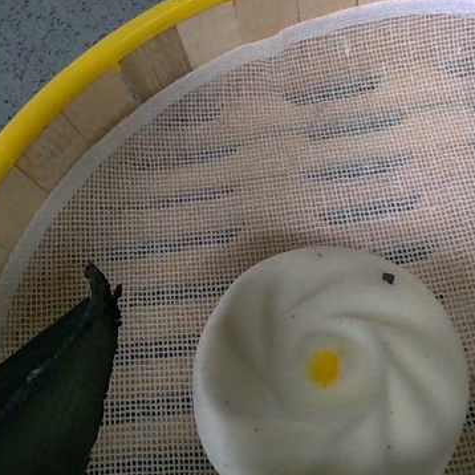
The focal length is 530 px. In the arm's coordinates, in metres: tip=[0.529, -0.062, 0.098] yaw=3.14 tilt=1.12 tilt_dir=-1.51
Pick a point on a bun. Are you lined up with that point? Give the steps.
Bun: at (331, 380)
Going straight down, the gripper lands at: (329, 309)
Offset right in the image ≈ 0.000 m
Offset up in the image ≈ -0.013 m
Image right, in the arm's axes = (cos(yaw), sin(yaw)) = (cos(3.14), sin(3.14)) = (-1.000, 0.002)
Image up, in the arm's axes = (-sin(yaw), cos(yaw)) = (-0.002, -1.000)
Move = offset right × image right + offset up × image up = 0.000 × (-1.000, 0.002) + (-0.013) × (-0.002, -1.000) = (0.000, 0.013) m
Goal = tip + move = (0.529, -0.062) + (0.000, 0.013) = (0.529, -0.049) m
Distance to move = √(0.000² + 0.013²) = 0.013 m
Lined up (within 0.02 m)? 0.013 < 0.02, so yes
